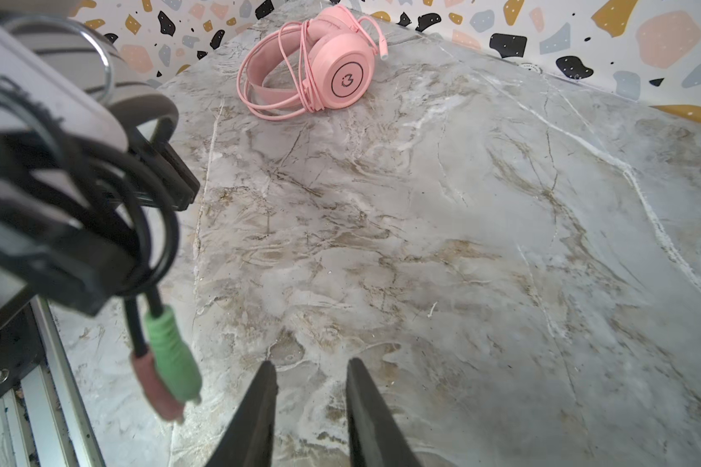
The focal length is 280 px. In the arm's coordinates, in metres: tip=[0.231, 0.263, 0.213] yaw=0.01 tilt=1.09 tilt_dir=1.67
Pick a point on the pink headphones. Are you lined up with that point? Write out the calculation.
Pink headphones: pixel (320, 63)
Going straight down, the gripper lands at: (342, 405)
Gap right in the picture ≈ 0.000 m
Gap up in the picture ≈ 0.366 m
Picture right, in the arm's axes = (cos(yaw), sin(yaw)) = (cos(0.01), sin(0.01)) = (1.000, 0.010)
Picture up, in the arm's axes = (-sin(yaw), cos(yaw)) = (-0.010, 1.000)
Move = gap right · picture right + gap up · picture up = 0.000 · (1.000, 0.010) + 0.366 · (-0.010, 1.000) = (-0.004, 0.366) m
Target = tip + move = (0.231, 0.263) + (-0.004, 0.366) = (0.227, 0.629) m
Distance to move = √((-0.004)² + 0.366²) = 0.366 m
Lined up (within 0.02 m)? 0.366 ≥ 0.02, so no
